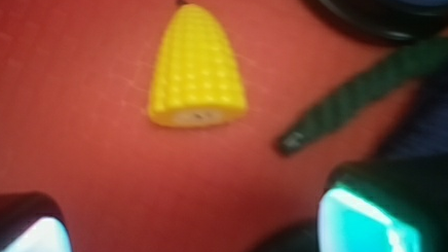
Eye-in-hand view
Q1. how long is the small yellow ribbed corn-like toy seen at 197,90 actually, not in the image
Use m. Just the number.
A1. 0.042

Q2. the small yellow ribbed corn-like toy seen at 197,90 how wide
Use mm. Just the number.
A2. 26

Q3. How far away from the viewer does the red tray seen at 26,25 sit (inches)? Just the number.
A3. 5.2

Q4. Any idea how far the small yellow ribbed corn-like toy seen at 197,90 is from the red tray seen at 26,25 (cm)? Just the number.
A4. 7.8

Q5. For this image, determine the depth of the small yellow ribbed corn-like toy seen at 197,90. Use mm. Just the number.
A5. 103

